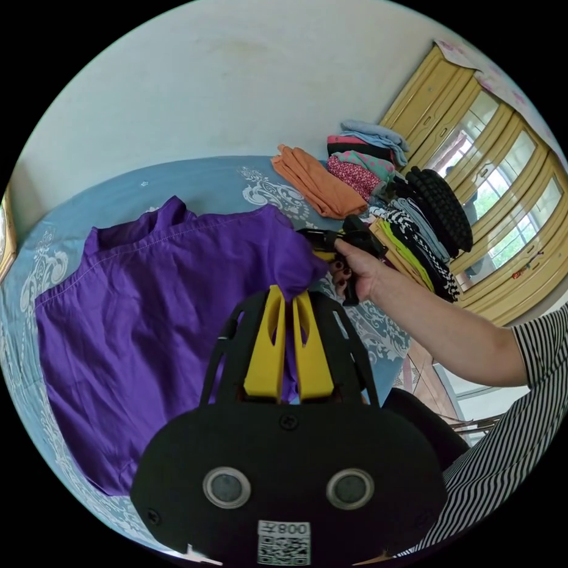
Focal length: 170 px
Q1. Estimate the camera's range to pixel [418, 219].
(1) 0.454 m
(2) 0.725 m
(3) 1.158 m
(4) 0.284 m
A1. 2

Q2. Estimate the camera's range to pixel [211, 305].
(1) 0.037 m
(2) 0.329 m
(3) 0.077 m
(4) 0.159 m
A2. 2

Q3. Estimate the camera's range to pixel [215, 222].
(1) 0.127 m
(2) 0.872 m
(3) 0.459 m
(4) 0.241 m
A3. 3

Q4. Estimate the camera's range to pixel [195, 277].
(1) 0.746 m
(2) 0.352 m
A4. 2

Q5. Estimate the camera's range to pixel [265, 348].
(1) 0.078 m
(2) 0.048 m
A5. 1

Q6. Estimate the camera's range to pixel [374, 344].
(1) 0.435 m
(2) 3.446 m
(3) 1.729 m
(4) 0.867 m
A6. 1

